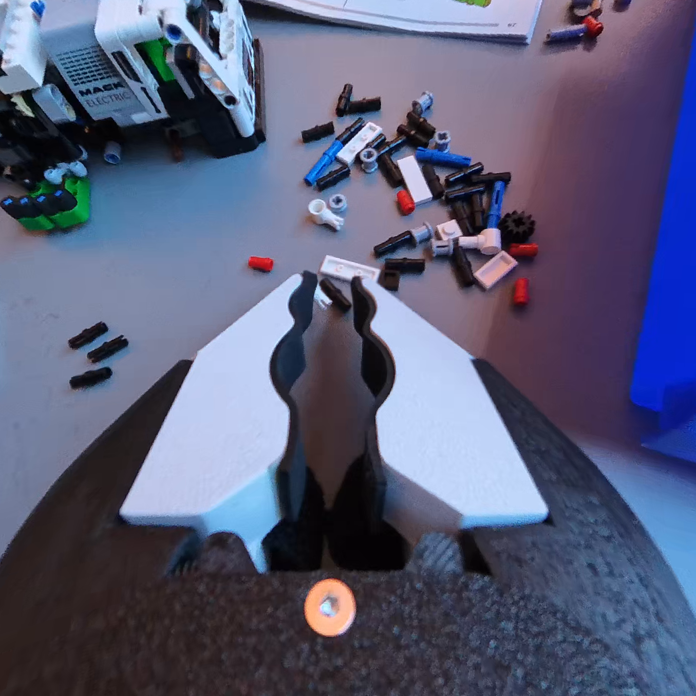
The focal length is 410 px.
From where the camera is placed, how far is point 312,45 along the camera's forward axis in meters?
0.212

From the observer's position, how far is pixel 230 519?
2.62 inches

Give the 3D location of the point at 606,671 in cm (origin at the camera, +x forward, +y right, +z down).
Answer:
(4.8, 2.8, 3.4)

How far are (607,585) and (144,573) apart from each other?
6.2 centimetres

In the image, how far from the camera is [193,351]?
0.559ft

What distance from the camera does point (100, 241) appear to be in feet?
0.631

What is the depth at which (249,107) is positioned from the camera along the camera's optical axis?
184mm

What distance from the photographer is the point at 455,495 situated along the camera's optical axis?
0.225 feet

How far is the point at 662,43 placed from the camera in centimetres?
18.4

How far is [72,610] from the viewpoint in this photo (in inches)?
2.14

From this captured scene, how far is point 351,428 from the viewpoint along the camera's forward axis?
0.154 metres

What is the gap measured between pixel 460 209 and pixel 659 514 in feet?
0.406

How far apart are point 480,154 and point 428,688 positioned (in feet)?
0.617

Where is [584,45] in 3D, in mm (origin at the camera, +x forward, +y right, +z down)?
(189, 111, -144)

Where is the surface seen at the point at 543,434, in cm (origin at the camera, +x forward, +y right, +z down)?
(7.9, 3.6, 1.5)

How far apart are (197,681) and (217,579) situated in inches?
0.40
